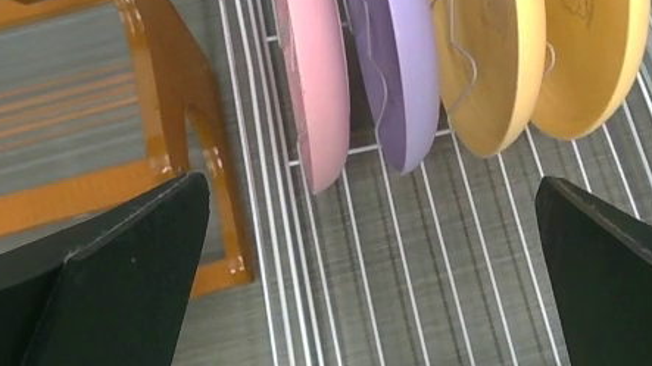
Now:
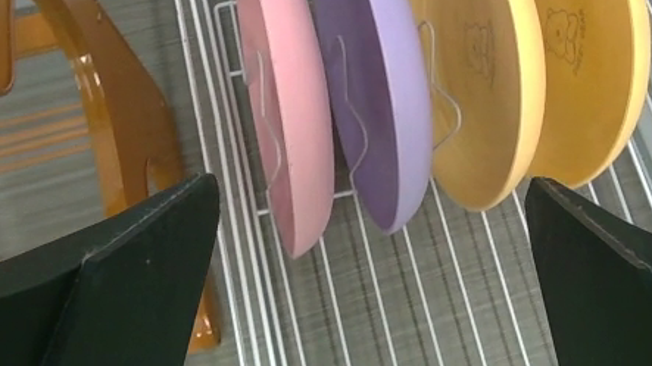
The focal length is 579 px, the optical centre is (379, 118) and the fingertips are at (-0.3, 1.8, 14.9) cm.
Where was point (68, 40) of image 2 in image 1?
out of view
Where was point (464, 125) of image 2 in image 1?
[480, 79]
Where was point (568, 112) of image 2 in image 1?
[580, 64]
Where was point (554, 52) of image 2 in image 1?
[568, 8]
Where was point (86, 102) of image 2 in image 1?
[129, 37]
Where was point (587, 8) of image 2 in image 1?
out of view
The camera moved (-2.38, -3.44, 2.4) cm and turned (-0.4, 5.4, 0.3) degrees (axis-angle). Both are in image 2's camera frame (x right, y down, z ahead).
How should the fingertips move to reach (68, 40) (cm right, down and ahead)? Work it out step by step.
Same point in image 1: out of view, so can't triangulate
Depth ≈ 25.6 cm
Right of the camera ≈ -13.9 cm
Down from the camera ≈ -3.5 cm
Offset = (right, down, depth) - fingertips = (-13.9, -3.5, 25.6) - (-0.3, 1.8, 14.9) = (-13.6, -5.3, 10.7) cm
Between the fingers? no
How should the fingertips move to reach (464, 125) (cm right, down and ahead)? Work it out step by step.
Same point in image 1: (480, 79)
Lens distortion: small
With the camera's turn undone = (480, 79) rotated by (0.4, -5.4, -0.3) degrees = (424, 75)
Parallax in y = 75 - 125 = -50 px
Pixels from centre = 75 - 118 = -43 px
Depth = (focal length · move down - pixels from centre · move ahead) / parallax = (579 · (-3.44) - (-43) · 2.4) / (-50) = (-1991.76 - (-103.2)) / (-50) = -1888.56 / (-50) = 37.8 cm
Right of the camera = (x - centre x) · depth / focal length = (464 - 379) · 37.8 / 579 = 5.5 cm
Down from the camera = (y - centre y) · depth / focal length = (125 - 118) · 37.8 / 579 = 0.5 cm
Offset = (right, down, depth) - fingertips = (5.5, 0.5, 37.8) - (-0.3, 1.8, 14.9) = (5.8, -1.3, 22.9) cm
Between the fingers? no
